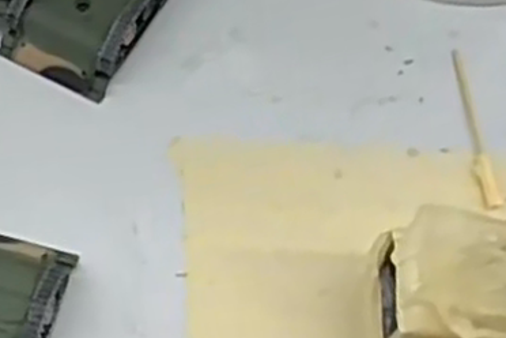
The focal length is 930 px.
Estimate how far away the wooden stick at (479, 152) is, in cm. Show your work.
Opposite edges: (451, 51), (498, 207)
Physical span ≈ 5.4 cm
Apparent span = sqrt((498 - 451)^2 + (207 - 51)^2) = 163 px
Depth = focal length * physical span / apparent span = 930 * 5.4 / 163 = 30.8 cm
